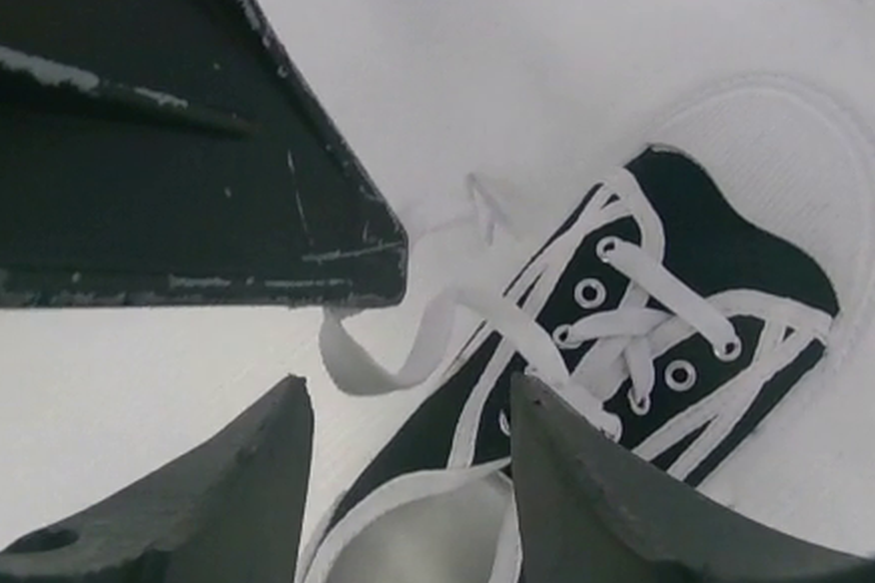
- left or right of the gripper, the sneaker at (x=669, y=315)?
= right
- Is the black tongue at (x=719, y=253) left or right of the robot hand?
= right
